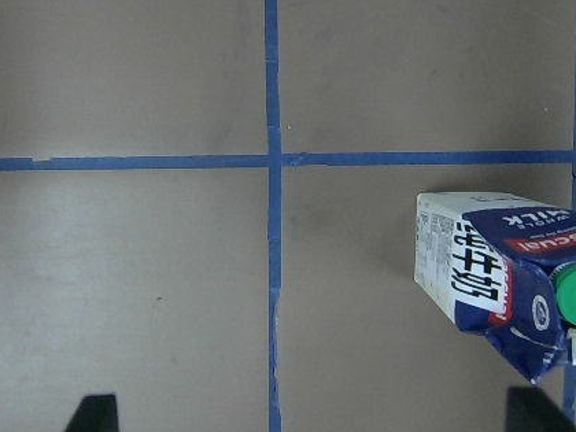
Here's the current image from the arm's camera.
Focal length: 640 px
What depth does the camera see the point at (x=504, y=200) at in centimetres? About 42.3cm from the camera.
Less than 90cm from the camera: is that where the point at (x=443, y=168) is? Yes or no? yes
What's the straight distance from the point at (x=264, y=225) over to the point at (x=443, y=168) in centimetres? I get 14.6cm.
Where along the depth axis is the point at (x=242, y=373), counting from the camera in centimetres? It's about 51.9cm away.
Which lies at the greater depth: the point at (x=264, y=225) or the point at (x=532, y=410)? The point at (x=264, y=225), I'd say.
